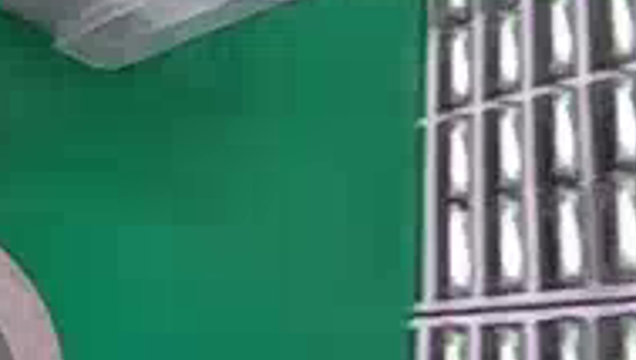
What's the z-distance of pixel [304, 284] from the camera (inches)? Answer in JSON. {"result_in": 18.9}
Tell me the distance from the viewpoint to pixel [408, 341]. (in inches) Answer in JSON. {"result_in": 22.4}
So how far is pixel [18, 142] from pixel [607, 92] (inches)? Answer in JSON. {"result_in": 16.2}
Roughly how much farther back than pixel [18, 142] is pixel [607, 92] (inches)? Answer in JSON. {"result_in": 8.8}
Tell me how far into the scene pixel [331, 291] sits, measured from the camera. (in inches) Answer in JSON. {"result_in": 19.7}
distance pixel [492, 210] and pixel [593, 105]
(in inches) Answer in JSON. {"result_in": 4.0}
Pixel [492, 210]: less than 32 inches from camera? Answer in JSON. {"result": true}
